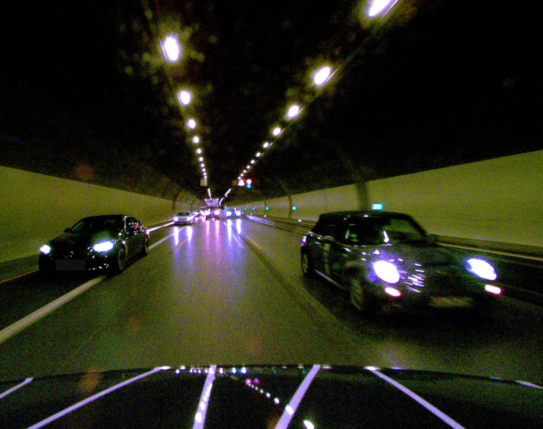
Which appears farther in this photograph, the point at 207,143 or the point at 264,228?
the point at 207,143

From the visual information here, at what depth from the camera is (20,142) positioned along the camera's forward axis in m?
8.42

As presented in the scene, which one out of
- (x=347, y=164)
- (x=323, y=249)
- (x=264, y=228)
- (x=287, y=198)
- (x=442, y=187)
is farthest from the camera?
(x=287, y=198)

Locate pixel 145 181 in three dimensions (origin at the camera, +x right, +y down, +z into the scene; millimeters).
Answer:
(-11104, -2838, 24992)

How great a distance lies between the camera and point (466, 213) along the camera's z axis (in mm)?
14000

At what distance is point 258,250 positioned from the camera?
11.8m

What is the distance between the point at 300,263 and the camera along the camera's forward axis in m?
7.25

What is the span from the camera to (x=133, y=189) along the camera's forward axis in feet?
74.4

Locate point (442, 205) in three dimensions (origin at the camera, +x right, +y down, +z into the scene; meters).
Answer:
(7.28, -0.43, 15.34)

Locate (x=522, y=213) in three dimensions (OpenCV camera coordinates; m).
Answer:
(7.91, -0.03, 11.78)

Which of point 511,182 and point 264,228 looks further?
point 264,228

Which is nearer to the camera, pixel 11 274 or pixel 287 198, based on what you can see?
pixel 11 274

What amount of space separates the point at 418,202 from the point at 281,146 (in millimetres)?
14057

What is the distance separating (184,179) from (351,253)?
131ft

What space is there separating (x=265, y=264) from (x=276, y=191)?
131 feet

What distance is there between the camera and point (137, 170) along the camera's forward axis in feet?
68.9

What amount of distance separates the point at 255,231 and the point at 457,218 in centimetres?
1095

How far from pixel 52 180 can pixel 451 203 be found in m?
16.8

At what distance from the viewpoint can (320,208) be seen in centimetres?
3087

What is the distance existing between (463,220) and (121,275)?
1331cm

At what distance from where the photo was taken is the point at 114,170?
16.8 m

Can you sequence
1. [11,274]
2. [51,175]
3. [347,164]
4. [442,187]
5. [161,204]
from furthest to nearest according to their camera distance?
[161,204] > [347,164] > [442,187] > [51,175] > [11,274]

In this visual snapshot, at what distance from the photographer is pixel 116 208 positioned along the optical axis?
19235mm
